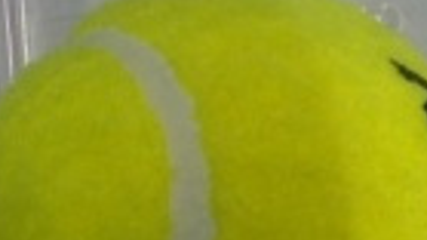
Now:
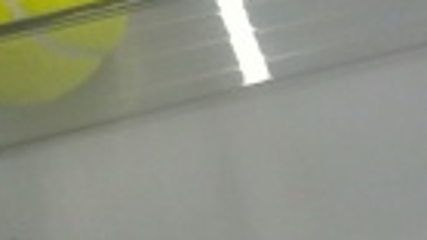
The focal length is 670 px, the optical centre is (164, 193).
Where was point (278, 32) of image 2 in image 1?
hidden
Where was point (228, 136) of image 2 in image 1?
out of view
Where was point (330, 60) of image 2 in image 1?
hidden
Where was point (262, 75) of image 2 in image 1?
hidden
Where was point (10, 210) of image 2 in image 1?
out of view
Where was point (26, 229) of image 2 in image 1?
out of view
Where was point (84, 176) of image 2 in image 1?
out of view
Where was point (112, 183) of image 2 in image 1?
out of view
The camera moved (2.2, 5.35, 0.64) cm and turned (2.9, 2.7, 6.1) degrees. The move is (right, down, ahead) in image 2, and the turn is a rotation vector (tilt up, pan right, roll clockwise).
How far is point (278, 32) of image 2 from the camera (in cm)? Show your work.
Match in image 1: hidden, so can't triangulate
Depth by eye ~ 18.7 cm
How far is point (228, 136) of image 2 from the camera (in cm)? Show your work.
Match in image 1: out of view, so can't triangulate
Depth by eye ~ 21.5 cm
